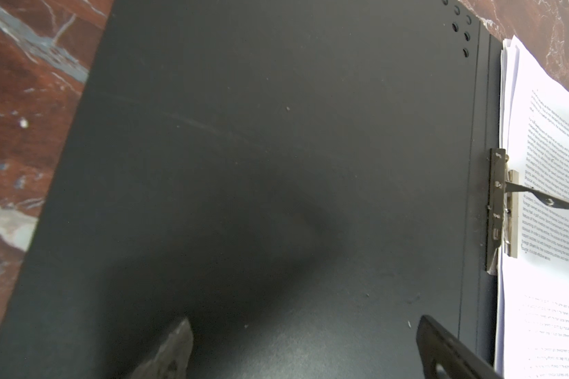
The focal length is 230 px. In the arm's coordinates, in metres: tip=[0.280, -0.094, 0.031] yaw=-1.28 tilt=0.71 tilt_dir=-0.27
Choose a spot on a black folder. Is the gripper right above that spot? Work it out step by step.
Black folder: pixel (268, 194)
Spot straight below the gripper: (282, 313)
Offset right in the image ~ -0.008 m
Offset up in the image ~ 0.054 m
Image right, in the arm's axes = (cos(yaw), sin(yaw)) = (cos(-1.28), sin(-1.28)) = (0.287, -0.958)
Image up, in the arm's axes = (-sin(yaw), cos(yaw)) = (0.958, 0.287)
Move = offset right * image right + offset up * image up = -0.008 * (0.287, -0.958) + 0.054 * (0.958, 0.287) = (0.049, 0.023) m
New position = tip + move = (0.280, -0.094) + (0.049, 0.023) = (0.329, -0.071) m
Length of the move = sqrt(0.049**2 + 0.023**2) = 0.054 m
Lined up (within 0.02 m)? 0.054 >= 0.02, so no
